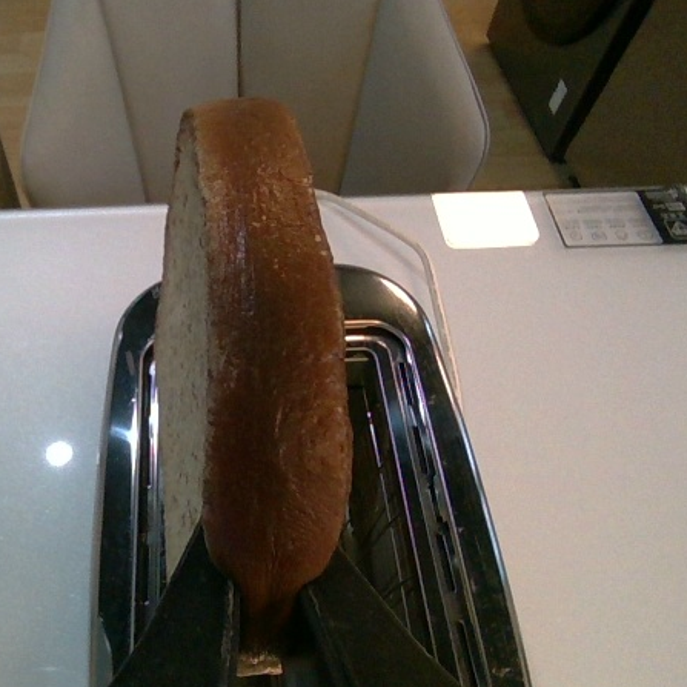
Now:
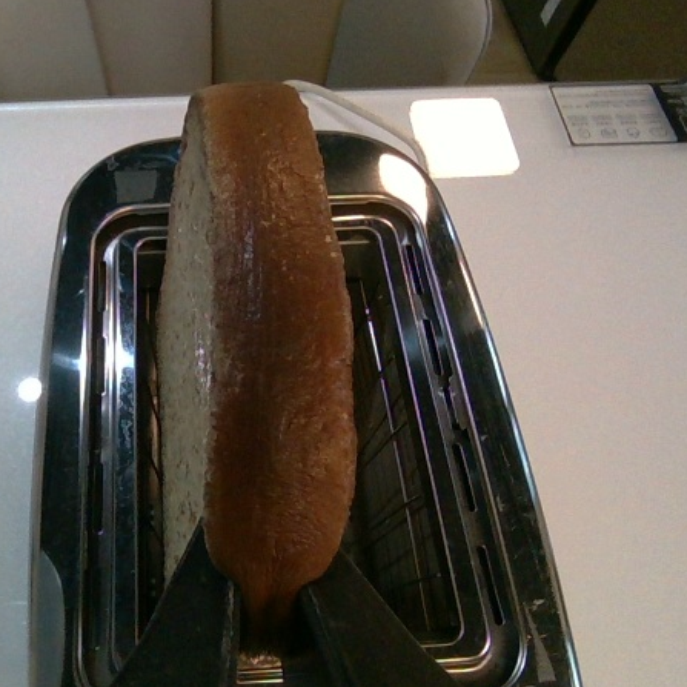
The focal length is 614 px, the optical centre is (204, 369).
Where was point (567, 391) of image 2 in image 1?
[567, 475]
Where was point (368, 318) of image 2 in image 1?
[369, 421]
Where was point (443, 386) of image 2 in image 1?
[429, 484]
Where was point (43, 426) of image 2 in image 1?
[100, 515]
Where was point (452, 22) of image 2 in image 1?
[454, 136]
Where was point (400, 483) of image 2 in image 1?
[396, 565]
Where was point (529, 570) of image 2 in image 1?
[498, 642]
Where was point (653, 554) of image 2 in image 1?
[654, 634]
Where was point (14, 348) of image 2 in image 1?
[61, 430]
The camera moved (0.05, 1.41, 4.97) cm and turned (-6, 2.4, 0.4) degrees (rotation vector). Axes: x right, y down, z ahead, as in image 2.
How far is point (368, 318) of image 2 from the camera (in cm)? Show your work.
Same point in image 1: (369, 421)
Lens distortion: small
With the camera's turn undone = (369, 421) rotated by (6, -2.4, -0.4) degrees = (341, 355)
Disparity in y = 355 - 318 = 37 px
Pixels from centre = 355 - 369 = -14 px
Depth = (focal length * move down - pixels from centre * move ahead) / disparity = (614 * 1.41 - (-14) * 4.97) / 37 = (865.74 - (-69.58)) / 37 = 935.32 / 37 = 25.3 cm
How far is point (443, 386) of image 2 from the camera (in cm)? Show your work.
Same point in image 1: (429, 484)
Lens distortion: small
With the camera's turn undone = (429, 484) rotated by (6, -2.4, -0.4) degrees = (398, 416)
Disparity in x = 398 - 443 = -45 px
Pixels from centre = 398 - 204 = 194 px
Depth = (focal length * move right - pixels from centre * move ahead) / disparity = (614 * 0.05 - 194 * 4.97) / (-45) = (30.7 - 964.18) / (-45) = -933.48 / (-45) = 20.7 cm
